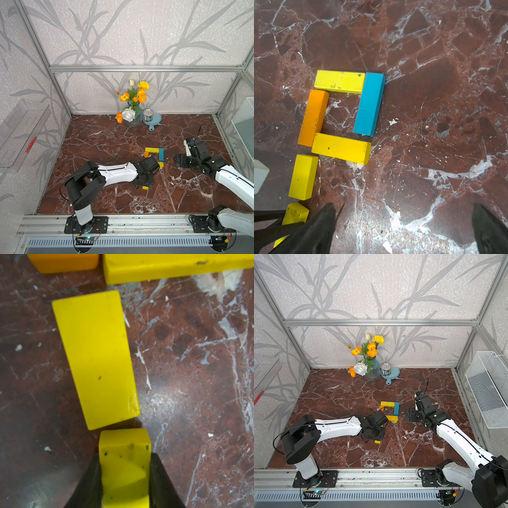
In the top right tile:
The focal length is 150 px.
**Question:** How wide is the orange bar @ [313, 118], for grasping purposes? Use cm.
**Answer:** 3 centimeters.

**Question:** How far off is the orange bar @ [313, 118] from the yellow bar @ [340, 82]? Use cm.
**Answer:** 7 centimeters.

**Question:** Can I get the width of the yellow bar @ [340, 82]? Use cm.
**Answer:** 3 centimeters.

